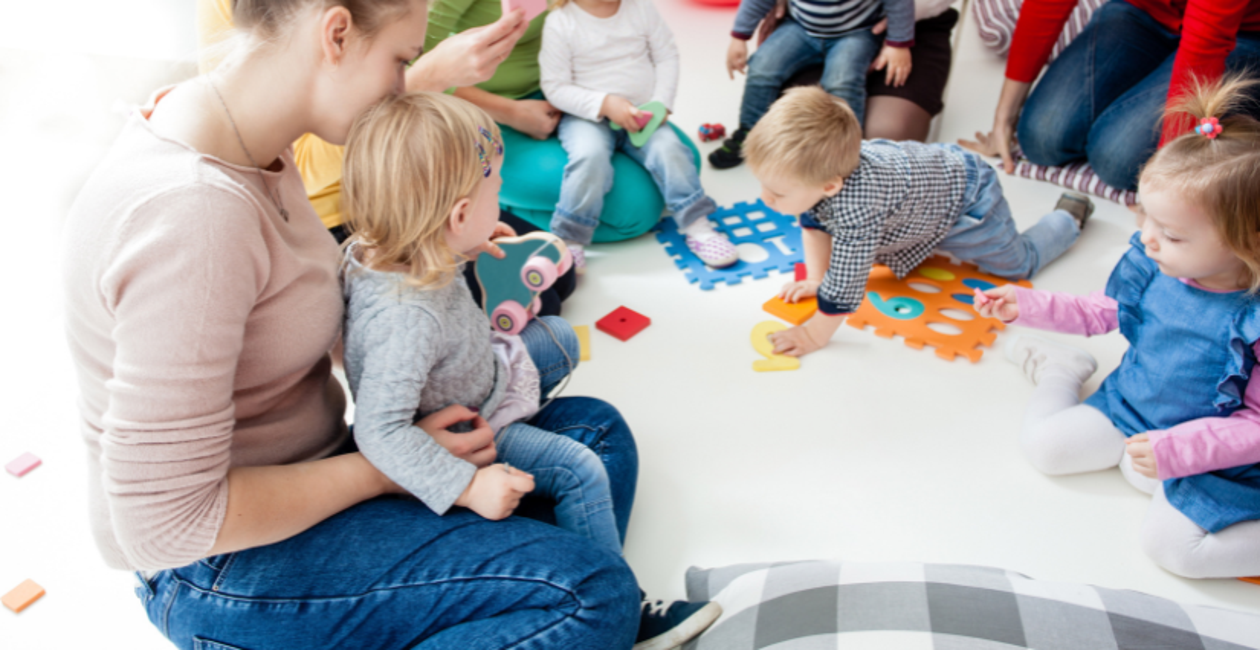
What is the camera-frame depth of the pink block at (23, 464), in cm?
145.7
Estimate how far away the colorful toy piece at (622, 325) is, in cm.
176.9
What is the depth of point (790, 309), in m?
1.786
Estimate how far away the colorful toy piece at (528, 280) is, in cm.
150.7
